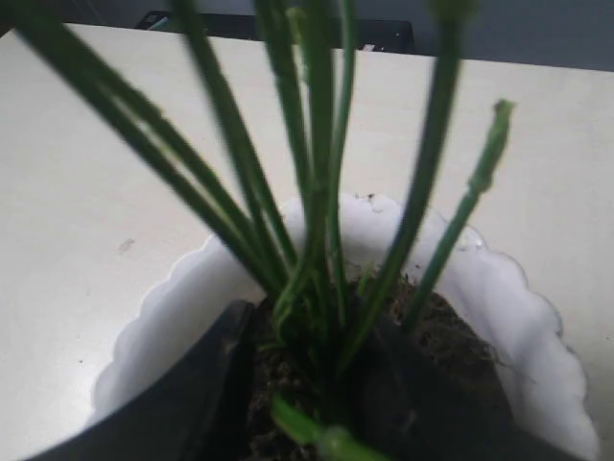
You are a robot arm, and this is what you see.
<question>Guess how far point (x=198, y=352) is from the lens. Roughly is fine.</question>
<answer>4 inches</answer>
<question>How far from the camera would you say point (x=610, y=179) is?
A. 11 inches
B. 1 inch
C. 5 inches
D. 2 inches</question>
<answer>A</answer>
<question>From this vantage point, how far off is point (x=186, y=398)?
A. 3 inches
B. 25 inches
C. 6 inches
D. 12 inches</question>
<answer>A</answer>
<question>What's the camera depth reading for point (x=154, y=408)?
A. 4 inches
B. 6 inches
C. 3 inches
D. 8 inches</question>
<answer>C</answer>
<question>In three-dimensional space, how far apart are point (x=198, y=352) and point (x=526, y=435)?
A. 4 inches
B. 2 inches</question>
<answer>B</answer>
